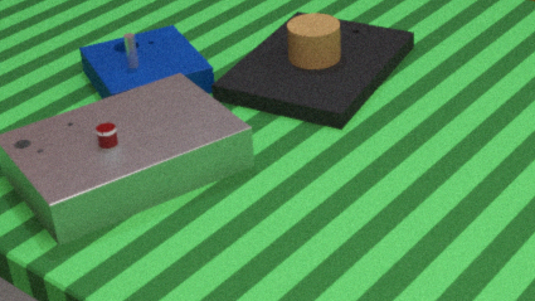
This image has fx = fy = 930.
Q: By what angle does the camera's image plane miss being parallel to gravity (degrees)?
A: about 33°
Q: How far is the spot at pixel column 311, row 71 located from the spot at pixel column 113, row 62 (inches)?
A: about 7 inches
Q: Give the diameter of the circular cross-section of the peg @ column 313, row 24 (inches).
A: about 2 inches
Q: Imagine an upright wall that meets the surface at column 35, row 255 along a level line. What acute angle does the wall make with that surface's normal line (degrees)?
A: about 0°
